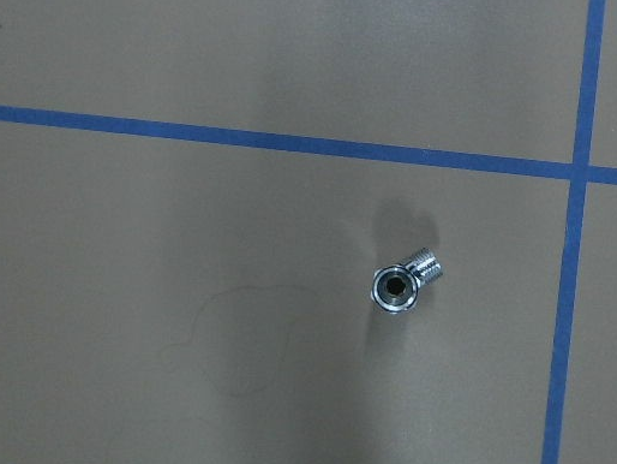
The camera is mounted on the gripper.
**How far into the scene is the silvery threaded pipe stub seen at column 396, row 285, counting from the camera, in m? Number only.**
0.302

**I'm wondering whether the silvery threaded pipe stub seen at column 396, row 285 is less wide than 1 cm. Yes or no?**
No

